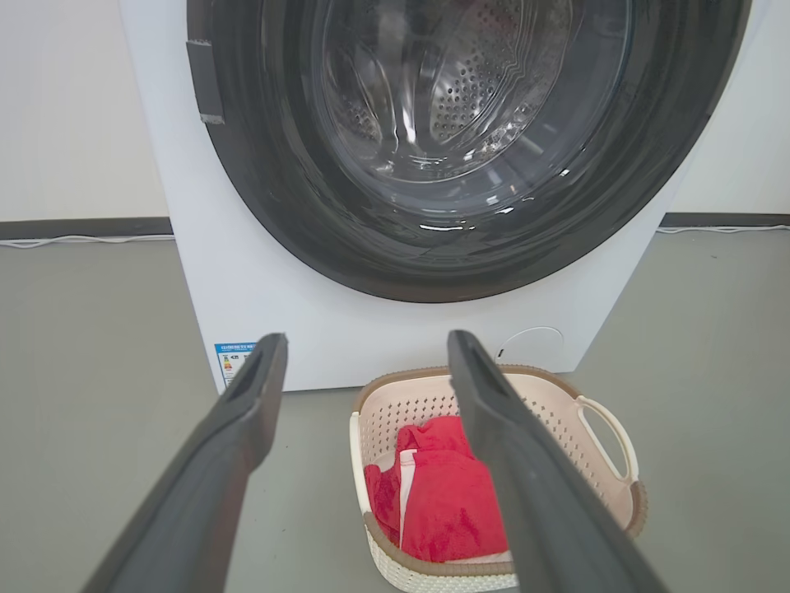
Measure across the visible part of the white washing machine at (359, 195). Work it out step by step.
Actual size ≈ 58.7 cm
Edge pixels: (165, 195), (672, 195)
Size in the image = 672 - 165 = 507 px
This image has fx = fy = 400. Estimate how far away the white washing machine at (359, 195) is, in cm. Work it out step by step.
Distance = focal length × actual size / size in the image = 400 × 58.7 / 507 = 46.3 cm
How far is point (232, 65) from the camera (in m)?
0.326
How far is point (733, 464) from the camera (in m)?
0.584
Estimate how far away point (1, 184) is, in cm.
91.3
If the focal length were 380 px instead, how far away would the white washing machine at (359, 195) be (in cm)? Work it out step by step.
Distance = focal length × actual size / size in the image = 380 × 58.7 / 507 = 44.0 cm
